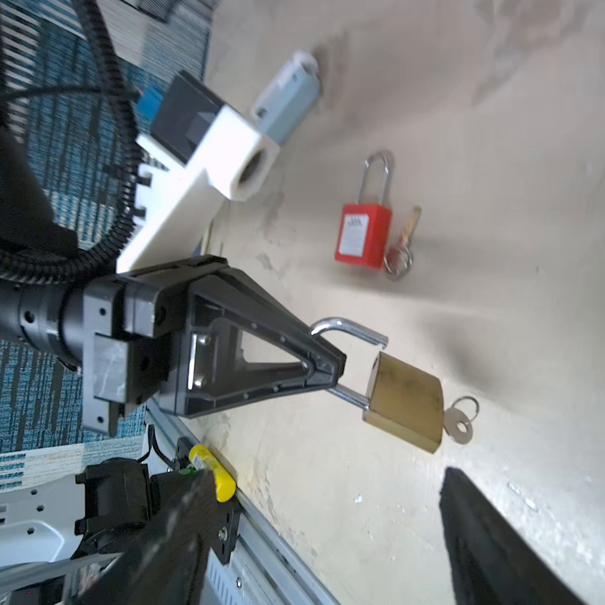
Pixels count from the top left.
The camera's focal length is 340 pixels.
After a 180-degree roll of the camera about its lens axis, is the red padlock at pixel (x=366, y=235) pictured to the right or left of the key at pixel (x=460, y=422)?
right
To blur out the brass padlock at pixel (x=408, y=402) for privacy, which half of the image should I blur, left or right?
right
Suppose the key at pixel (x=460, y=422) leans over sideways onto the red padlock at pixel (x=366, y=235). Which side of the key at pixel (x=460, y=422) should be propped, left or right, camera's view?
left
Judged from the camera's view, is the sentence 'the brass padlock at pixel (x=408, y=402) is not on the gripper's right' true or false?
false
